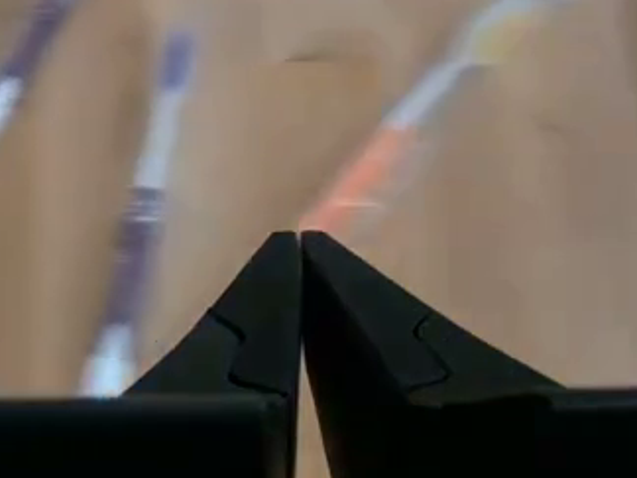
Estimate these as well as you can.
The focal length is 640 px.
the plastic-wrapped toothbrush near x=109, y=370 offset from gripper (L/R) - left 0.06 meters
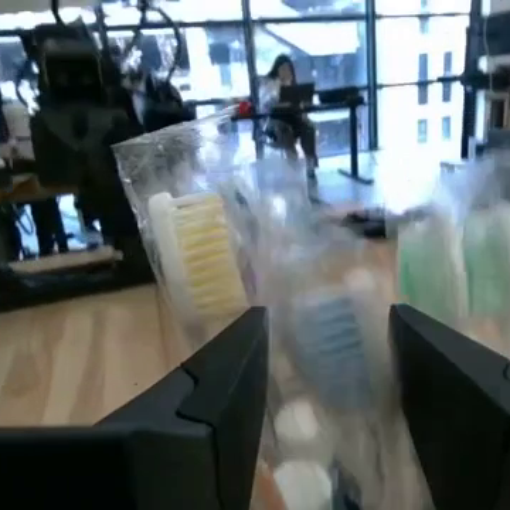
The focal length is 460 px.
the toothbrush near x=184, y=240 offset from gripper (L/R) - left 0.05 meters
